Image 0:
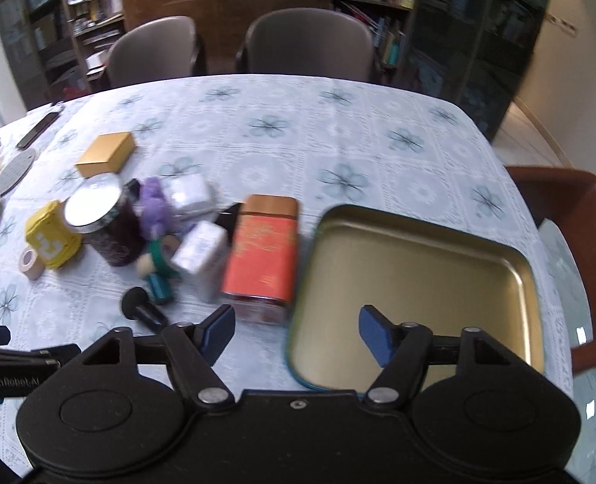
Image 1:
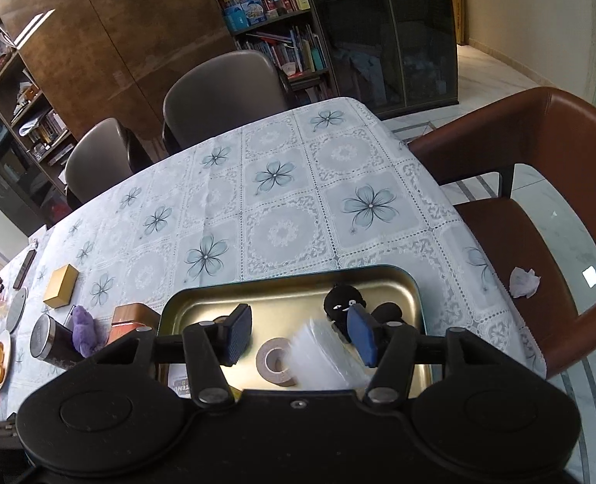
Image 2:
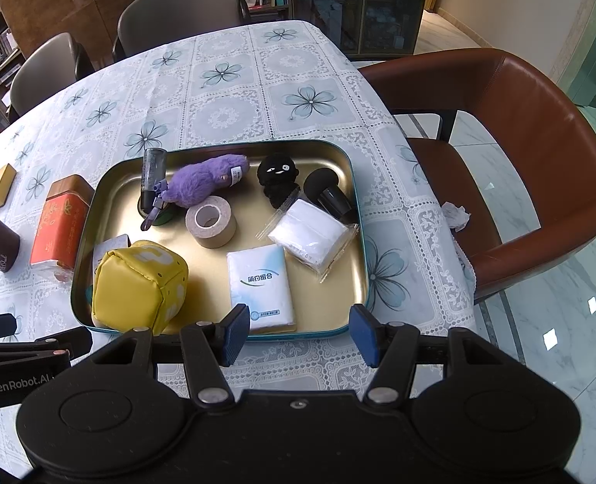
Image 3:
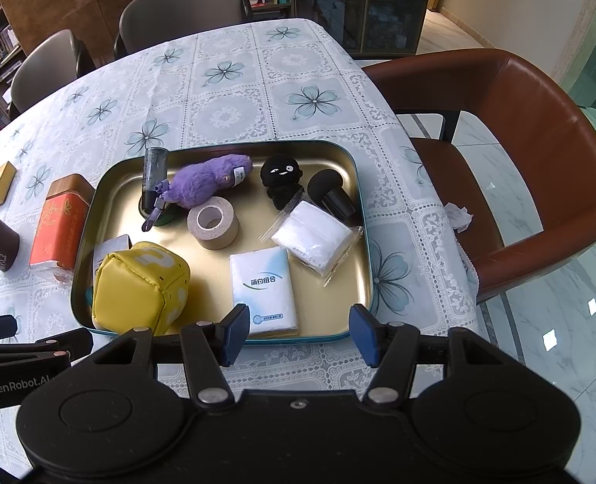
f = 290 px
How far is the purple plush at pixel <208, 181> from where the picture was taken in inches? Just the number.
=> 11.0
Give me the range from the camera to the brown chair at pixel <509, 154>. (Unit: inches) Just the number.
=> 22.6
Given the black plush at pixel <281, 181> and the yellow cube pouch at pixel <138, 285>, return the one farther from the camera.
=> black plush
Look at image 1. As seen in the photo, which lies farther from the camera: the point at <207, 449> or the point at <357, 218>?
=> point at <357, 218>
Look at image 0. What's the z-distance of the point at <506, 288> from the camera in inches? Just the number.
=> 12.6
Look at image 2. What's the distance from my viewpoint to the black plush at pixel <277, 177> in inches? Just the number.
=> 11.5
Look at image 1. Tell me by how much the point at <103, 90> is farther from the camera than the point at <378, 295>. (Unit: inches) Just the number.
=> 36.3
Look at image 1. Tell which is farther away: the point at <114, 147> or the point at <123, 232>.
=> point at <114, 147>
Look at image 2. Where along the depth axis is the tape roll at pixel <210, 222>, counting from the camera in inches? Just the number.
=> 11.7
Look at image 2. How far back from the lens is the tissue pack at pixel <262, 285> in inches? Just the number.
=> 9.7
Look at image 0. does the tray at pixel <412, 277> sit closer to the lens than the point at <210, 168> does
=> yes
